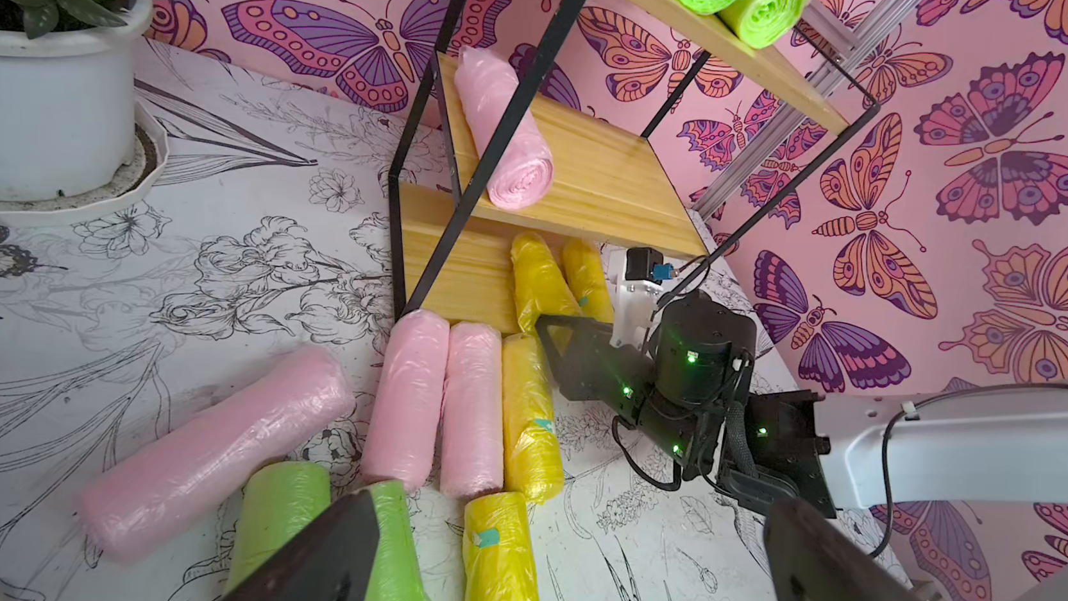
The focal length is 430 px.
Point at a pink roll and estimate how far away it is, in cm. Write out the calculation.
Pixel: (181, 474)
Edges: (193, 417), (240, 486)
Apparent size = sqrt((240 - 193)^2 + (486 - 417)^2) = 83 px
Physical size ≈ 5.0 cm
Distance = focal length * physical size / apparent size = 430 * 5.0 / 83 = 25.9 cm
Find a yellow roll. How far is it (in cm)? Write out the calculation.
Pixel: (498, 558)
Edges: (466, 580), (537, 580)
Apparent size = 537 - 466 = 71 px
Physical size ≈ 5.1 cm
Distance = focal length * physical size / apparent size = 430 * 5.1 / 71 = 30.9 cm
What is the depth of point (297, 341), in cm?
36.8
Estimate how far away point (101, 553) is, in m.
0.244
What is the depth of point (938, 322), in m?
0.668
